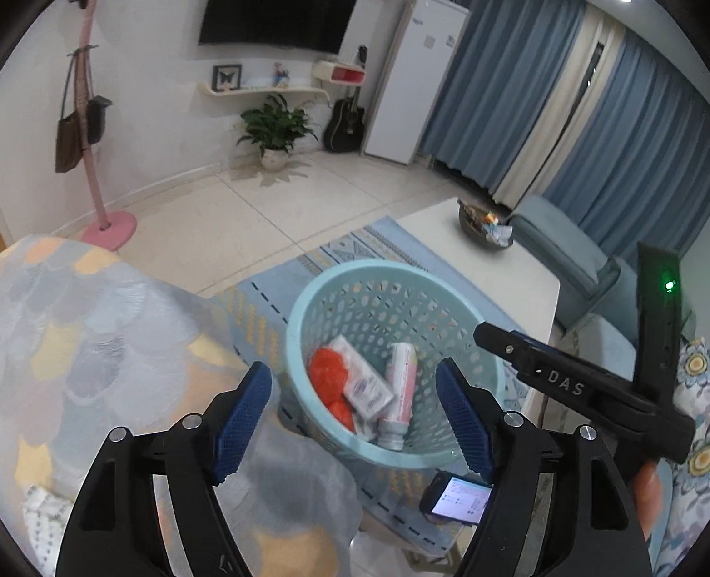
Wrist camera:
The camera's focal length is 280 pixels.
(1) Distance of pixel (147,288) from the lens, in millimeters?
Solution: It's roughly 157 millimeters from the lens.
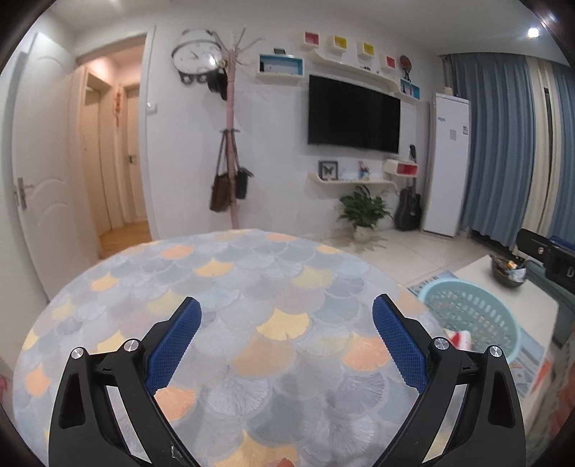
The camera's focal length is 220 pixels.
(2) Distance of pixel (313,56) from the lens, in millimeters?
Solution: It's roughly 1373 millimeters from the lens.
